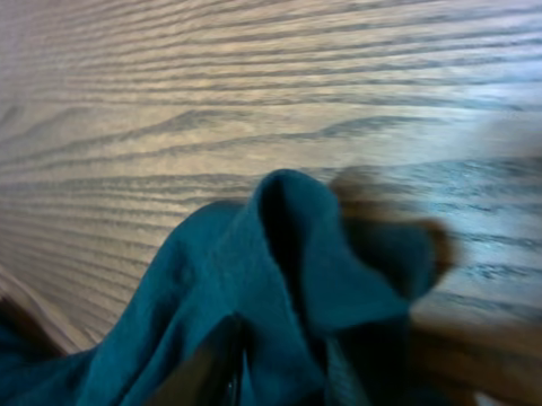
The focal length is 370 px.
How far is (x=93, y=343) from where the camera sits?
0.653 feet

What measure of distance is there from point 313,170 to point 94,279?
143 mm

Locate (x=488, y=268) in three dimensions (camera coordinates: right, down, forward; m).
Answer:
(0.053, 0.016, 0.087)

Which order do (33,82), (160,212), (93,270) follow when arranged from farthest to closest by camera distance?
1. (33,82)
2. (93,270)
3. (160,212)

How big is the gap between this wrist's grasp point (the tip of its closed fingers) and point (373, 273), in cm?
3.0

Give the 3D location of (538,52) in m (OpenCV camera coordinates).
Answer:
(0.060, -0.034, 0.080)

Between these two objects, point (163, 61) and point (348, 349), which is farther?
point (163, 61)

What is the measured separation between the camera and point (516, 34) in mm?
82

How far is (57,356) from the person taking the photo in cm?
22.6

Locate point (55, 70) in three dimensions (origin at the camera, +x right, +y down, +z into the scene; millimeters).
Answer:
(-125, -78, 215)

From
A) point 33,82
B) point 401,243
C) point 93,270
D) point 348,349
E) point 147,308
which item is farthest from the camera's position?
point 33,82

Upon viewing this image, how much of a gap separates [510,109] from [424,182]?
0.026 meters

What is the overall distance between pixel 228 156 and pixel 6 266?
0.760ft

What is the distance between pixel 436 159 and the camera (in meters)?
0.093

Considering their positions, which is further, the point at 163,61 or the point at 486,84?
the point at 163,61

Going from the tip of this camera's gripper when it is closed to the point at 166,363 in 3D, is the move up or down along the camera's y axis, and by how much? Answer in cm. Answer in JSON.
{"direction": "down", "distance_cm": 2.6}

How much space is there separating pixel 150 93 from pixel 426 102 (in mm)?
118

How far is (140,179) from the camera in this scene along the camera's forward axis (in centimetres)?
16.9

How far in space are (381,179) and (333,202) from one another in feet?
0.048

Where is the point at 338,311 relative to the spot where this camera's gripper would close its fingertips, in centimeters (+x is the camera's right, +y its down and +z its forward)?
(1.6, -0.5, 0.5)

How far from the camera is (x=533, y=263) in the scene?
3.20 inches

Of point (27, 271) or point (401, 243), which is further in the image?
point (27, 271)

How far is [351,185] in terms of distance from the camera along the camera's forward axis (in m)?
0.107

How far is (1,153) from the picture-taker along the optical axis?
0.268m

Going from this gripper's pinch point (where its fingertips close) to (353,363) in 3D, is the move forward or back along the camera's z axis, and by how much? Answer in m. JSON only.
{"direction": "back", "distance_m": 0.029}

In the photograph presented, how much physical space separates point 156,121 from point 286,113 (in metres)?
0.068

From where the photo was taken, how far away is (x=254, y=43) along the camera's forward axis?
0.418ft
